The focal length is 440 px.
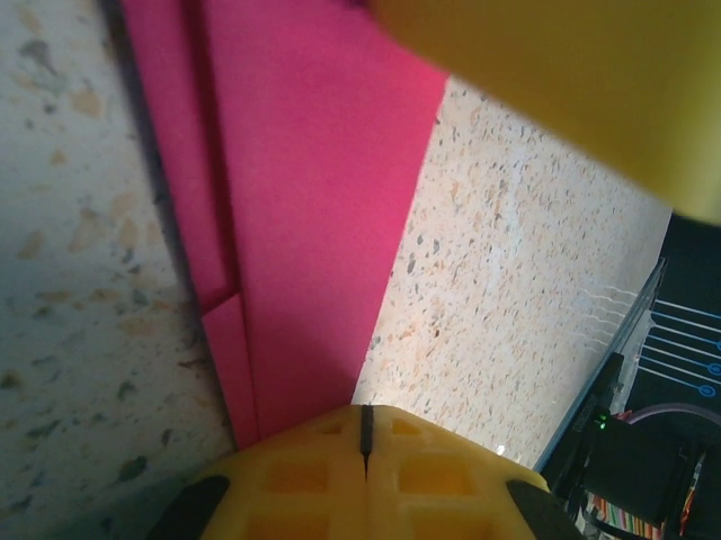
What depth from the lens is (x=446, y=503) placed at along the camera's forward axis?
5.6cm

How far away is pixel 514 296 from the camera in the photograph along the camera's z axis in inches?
6.06

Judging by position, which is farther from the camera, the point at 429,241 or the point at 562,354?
the point at 562,354

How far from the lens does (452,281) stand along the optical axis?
4.49 inches

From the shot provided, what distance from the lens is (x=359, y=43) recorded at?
59 millimetres

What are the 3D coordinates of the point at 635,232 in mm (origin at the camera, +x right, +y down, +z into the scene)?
(201, -27, 318)

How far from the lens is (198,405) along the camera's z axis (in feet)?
0.208

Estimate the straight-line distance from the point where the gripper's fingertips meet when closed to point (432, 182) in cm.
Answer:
5.5

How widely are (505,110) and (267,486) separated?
99mm

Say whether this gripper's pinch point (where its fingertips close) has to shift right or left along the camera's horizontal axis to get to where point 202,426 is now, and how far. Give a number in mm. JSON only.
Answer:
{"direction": "left", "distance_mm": 25}

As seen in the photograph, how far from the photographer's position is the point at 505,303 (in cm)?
14.9

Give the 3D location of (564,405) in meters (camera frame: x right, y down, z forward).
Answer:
(0.138, 0.092, 0.294)

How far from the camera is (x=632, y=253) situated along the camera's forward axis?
33.6 centimetres

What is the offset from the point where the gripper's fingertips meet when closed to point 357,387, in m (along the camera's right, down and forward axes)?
(-0.002, -0.009, 0.001)

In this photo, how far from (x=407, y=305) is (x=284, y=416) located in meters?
0.038

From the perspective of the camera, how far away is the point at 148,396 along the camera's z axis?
2.23 inches

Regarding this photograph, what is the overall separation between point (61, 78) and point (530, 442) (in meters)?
0.264

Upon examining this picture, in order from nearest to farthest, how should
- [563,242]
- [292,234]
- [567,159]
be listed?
[292,234], [567,159], [563,242]

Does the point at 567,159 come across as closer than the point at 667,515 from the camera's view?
Yes

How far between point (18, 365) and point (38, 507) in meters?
0.019

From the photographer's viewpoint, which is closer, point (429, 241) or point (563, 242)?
point (429, 241)

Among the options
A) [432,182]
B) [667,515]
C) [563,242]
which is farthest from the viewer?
[667,515]

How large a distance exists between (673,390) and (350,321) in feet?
2.308

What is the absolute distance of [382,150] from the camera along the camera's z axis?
2.79 inches

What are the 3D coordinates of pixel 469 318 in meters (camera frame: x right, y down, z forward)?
(0.032, 0.015, 0.129)

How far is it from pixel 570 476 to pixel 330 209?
1.127ft

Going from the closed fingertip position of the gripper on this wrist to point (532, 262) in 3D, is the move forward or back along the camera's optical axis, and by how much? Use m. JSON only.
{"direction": "forward", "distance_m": 0.066}
